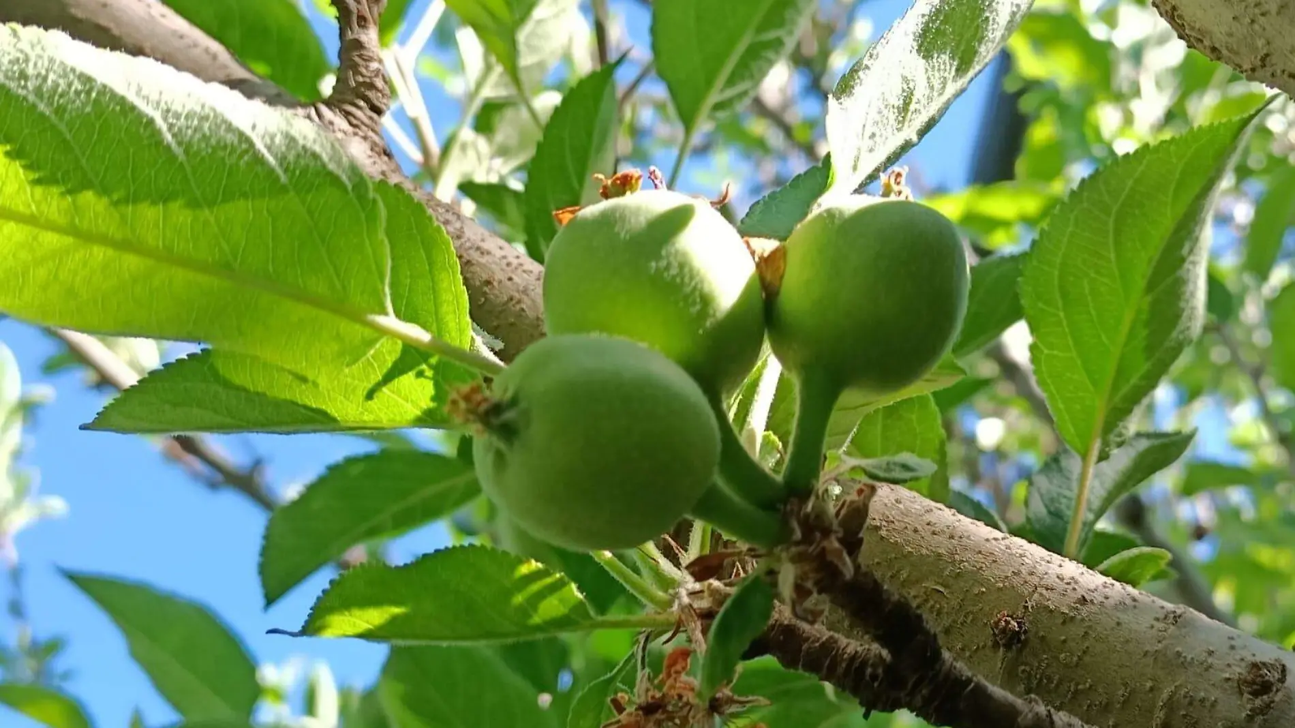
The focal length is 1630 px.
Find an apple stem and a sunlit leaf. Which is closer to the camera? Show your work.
Apple stem: pixel (810, 431), depth ≈ 20.1 cm
Sunlit leaf: pixel (451, 600), depth ≈ 23.4 cm
Comparison: 20.1 < 23.4
Closer to the camera: apple stem
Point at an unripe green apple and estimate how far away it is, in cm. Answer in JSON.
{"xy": [595, 443], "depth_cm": 17.8}
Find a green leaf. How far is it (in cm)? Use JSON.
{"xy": [324, 390], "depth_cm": 21.3}
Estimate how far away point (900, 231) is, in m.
0.20
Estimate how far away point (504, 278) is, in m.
0.27
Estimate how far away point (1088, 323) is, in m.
0.29
